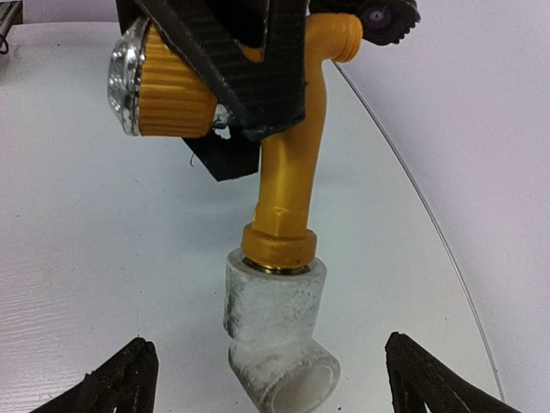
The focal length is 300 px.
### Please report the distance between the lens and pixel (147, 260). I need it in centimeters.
About 25.8 cm.

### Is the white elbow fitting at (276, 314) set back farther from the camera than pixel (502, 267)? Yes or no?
no

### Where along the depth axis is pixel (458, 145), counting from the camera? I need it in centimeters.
About 50.7 cm.

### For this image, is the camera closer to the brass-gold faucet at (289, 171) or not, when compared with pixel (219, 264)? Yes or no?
yes

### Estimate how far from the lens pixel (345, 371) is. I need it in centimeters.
Its depth is about 28.6 cm.

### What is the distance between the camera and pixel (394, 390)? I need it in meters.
Roughly 0.090 m.

